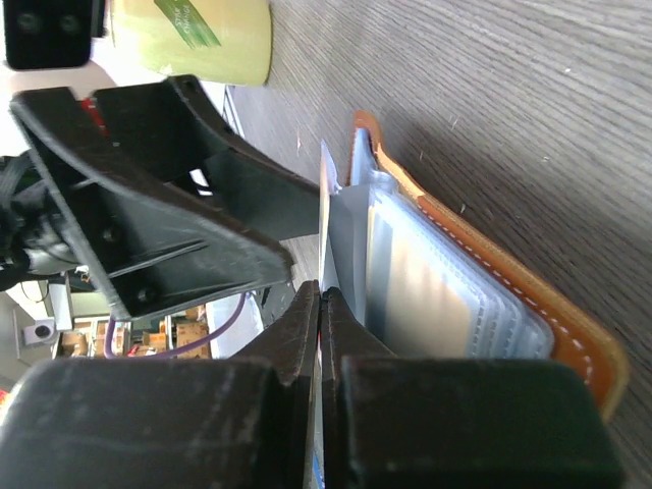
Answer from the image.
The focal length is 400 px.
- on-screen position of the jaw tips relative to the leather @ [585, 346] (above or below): Above.
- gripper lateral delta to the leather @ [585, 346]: Right by 6.0 cm.
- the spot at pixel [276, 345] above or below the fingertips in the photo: Below.
